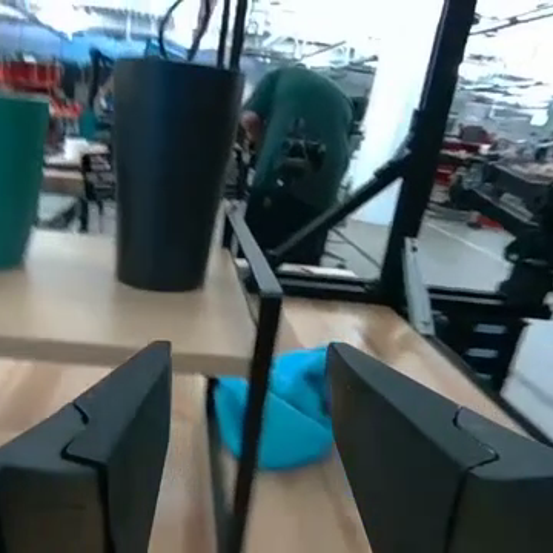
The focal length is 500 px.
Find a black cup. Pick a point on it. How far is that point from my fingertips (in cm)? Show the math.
Where the fingertips would meet: at (258, 367), depth ≈ 11.0 cm
Black cup: at (175, 97), depth ≈ 25.5 cm
Ahead = object depth - fingertip depth = 25.5 - 11.0 = 14.5 cm
Right of the fingertips ≈ -2.9 cm
Down from the fingertips ≈ -11.3 cm
Straight-line distance = √(ahead² + right² + down²) = √(14.5² + (-2.9)² + (-11.3)²) = 18.6 cm
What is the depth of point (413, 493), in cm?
7.0
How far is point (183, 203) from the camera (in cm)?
28.0
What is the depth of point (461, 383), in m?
0.560
